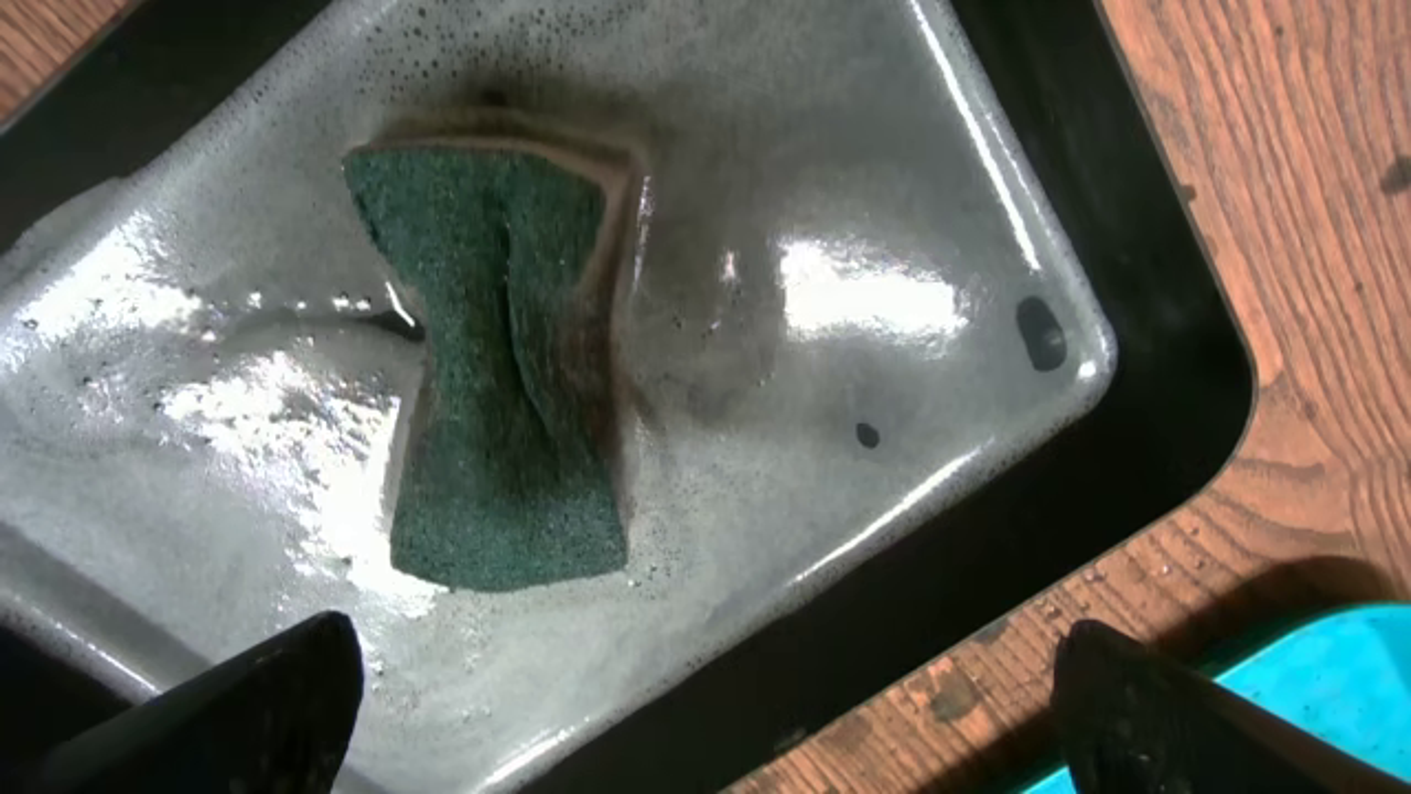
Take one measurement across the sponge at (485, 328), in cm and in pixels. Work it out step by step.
Physical span ≈ 9.0 cm
Edges: (485, 140), (485, 589)
Span in the image = 589 - 140 = 449 px
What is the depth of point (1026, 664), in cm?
22.1
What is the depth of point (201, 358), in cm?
15.6
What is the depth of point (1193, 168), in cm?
16.9
